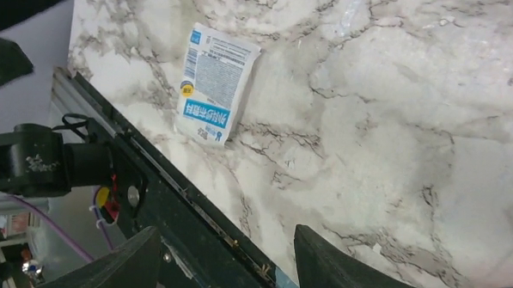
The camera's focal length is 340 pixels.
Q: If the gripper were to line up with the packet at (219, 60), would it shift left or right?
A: My answer: left.
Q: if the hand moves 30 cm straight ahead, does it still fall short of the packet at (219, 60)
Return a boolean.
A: False
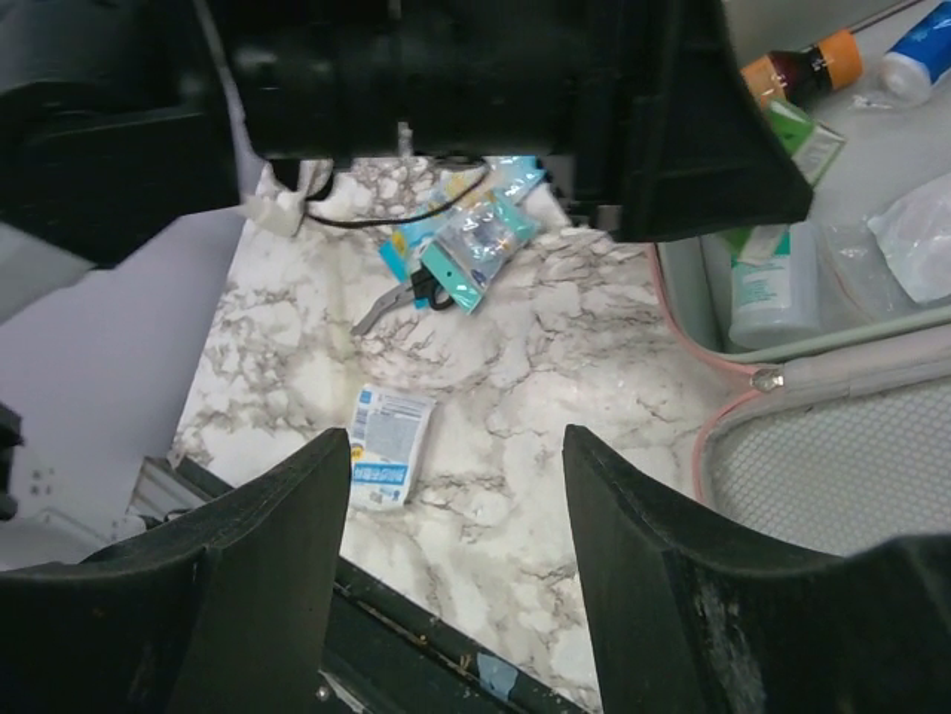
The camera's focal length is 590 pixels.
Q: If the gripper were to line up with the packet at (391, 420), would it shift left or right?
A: My answer: left.
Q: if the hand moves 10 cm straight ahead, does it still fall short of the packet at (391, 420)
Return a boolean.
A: True
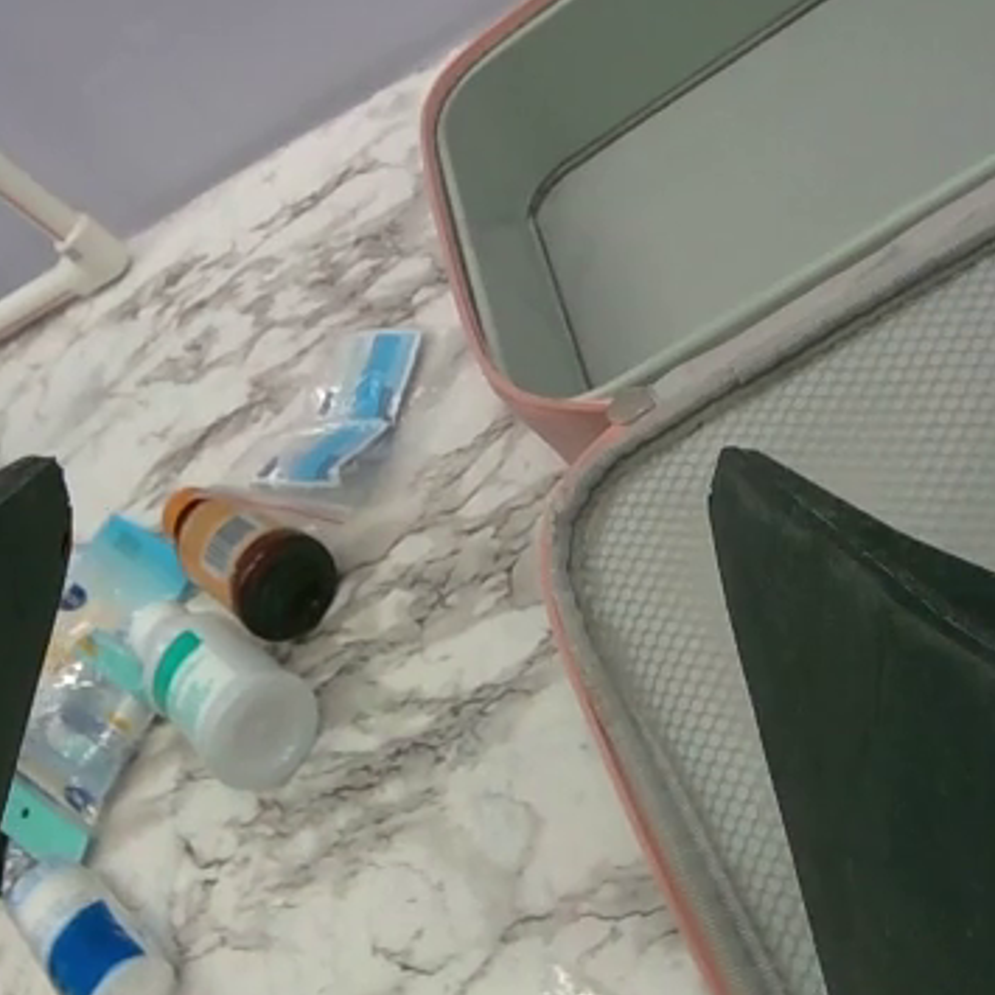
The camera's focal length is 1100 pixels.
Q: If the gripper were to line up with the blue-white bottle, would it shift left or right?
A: My answer: left.
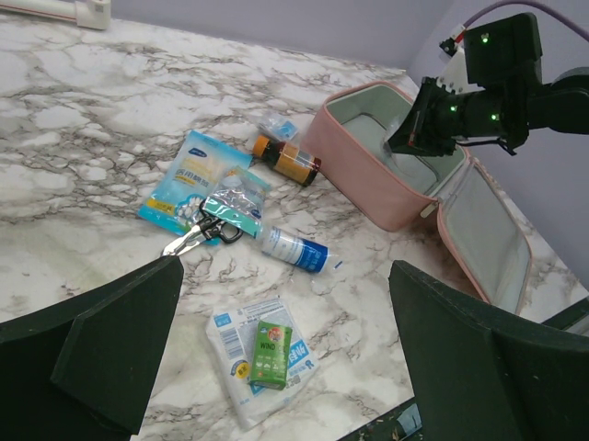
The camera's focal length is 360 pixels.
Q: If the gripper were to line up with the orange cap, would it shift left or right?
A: My answer: left.
